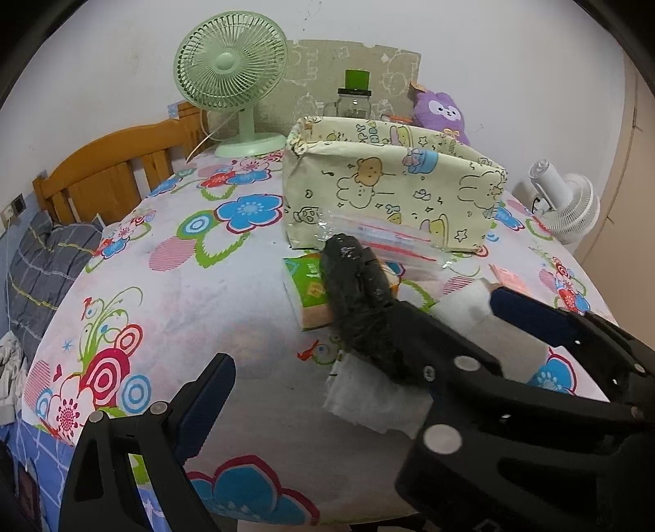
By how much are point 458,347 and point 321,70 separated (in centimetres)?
68.5

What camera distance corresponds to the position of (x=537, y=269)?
0.228 meters

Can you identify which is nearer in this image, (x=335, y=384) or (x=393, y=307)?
(x=393, y=307)

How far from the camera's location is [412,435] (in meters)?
0.107

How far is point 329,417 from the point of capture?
12.6cm

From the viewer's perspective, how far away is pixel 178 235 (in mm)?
243

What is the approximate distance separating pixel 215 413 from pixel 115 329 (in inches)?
5.90

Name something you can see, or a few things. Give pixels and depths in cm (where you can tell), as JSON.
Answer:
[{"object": "crumpled black plastic bag", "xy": [356, 295], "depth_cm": 12.2}, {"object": "white tissue sheet", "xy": [369, 405], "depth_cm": 11.3}, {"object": "cream cartoon-print fabric box", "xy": [389, 188], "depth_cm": 18.2}, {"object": "purple plush", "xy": [440, 111], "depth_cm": 45.5}, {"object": "green fan", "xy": [231, 78]}, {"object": "wooden headboard", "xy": [107, 172]}]

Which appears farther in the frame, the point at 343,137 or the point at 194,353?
the point at 343,137

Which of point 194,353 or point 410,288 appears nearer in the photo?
point 194,353

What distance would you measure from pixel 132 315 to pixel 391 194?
23.7 cm

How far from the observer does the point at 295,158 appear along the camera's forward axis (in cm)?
15.7

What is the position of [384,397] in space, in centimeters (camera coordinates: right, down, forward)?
(2.7, 5.6, 11.5)

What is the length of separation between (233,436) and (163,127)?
748 mm

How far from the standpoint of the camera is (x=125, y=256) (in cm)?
21.7

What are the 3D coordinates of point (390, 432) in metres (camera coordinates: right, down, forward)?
(0.033, 0.081, 0.119)

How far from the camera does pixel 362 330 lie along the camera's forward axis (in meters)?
0.122

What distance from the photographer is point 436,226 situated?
20.9 centimetres
